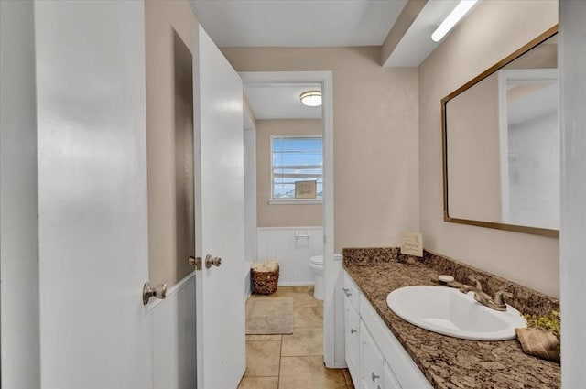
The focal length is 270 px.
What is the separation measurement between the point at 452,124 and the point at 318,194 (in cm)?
237

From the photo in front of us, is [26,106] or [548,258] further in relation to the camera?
[548,258]

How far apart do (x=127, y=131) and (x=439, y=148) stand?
1.73 meters

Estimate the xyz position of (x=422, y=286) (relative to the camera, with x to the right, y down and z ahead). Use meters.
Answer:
(0.65, 0.46, 1.36)

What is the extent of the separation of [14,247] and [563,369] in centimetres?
74

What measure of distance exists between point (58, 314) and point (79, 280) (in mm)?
69

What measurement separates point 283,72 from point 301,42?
0.79 feet

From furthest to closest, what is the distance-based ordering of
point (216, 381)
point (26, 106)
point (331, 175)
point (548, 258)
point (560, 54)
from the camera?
point (331, 175), point (216, 381), point (548, 258), point (26, 106), point (560, 54)

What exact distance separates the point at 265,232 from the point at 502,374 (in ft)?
10.4

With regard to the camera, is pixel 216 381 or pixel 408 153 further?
pixel 408 153

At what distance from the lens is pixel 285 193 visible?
385 cm

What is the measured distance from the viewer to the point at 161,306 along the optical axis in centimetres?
116

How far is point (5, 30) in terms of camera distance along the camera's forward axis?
0.42 metres

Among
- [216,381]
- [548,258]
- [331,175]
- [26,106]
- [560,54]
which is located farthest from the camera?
[331,175]

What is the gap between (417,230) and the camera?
6.56ft

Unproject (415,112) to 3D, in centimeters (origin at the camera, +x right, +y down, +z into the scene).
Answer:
(90, -60, 198)

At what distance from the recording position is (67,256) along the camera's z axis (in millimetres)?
509

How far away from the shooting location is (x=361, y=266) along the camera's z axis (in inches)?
73.6

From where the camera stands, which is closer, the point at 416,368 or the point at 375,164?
the point at 416,368

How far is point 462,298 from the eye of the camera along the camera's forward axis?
1.22 meters

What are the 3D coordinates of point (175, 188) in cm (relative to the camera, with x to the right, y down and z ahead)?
(-58, -3, 134)

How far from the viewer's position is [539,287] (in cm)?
105

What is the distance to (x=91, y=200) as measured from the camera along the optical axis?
58 cm
